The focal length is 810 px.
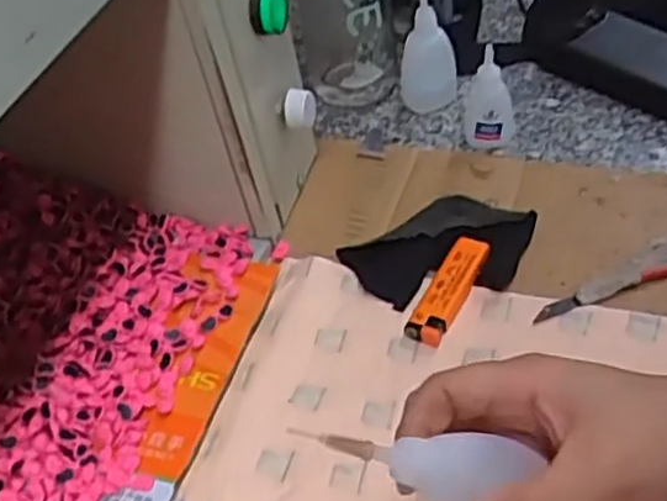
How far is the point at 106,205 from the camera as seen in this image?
549 mm

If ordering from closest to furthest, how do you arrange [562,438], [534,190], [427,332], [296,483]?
[562,438] < [296,483] < [427,332] < [534,190]

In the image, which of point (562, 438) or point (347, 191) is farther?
point (347, 191)

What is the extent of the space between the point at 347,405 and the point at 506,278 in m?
0.130

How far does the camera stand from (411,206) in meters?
0.559

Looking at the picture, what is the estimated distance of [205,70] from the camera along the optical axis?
46.0 cm

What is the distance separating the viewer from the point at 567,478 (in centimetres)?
26.8

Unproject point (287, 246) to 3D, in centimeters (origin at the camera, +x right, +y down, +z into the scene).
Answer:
(-3.0, -0.3, 54.5)

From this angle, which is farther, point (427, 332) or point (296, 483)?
point (427, 332)

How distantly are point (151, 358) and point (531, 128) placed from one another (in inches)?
12.98

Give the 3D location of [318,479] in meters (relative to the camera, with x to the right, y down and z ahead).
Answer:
(-0.008, 0.121, 0.425)

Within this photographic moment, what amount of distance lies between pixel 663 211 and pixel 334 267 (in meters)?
0.217

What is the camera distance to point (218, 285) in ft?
1.668

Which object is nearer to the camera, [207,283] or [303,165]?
[207,283]

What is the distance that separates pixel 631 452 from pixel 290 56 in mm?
357

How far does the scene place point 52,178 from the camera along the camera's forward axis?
0.571 metres

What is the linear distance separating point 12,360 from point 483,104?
0.356m

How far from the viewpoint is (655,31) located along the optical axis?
62.4 centimetres

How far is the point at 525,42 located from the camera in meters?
0.672

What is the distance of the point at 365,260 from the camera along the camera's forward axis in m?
0.521

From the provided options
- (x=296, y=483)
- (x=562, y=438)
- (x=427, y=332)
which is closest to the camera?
(x=562, y=438)

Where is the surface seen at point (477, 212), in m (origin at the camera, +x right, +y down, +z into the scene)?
(0.094, -0.024, 0.529)

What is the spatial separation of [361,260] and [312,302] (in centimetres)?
4.4
